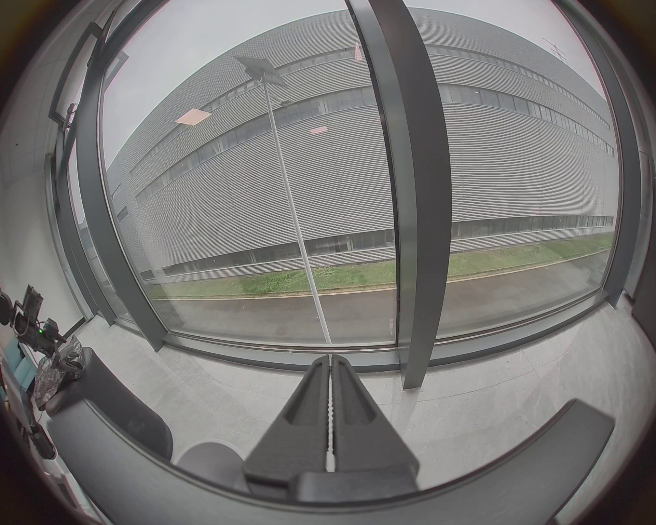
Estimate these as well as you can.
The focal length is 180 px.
| depth to the spot at pixel <417, 402> | 0.459 m |
| which nearer the spot at pixel <268, 341> or the spot at pixel <429, 386> | the spot at pixel <429, 386> |
| proximity winner the spot at pixel <433, 313> vs the spot at pixel <444, 382> | the spot at pixel <433, 313> |
| depth at the spot at pixel <454, 381> | 0.474 m |
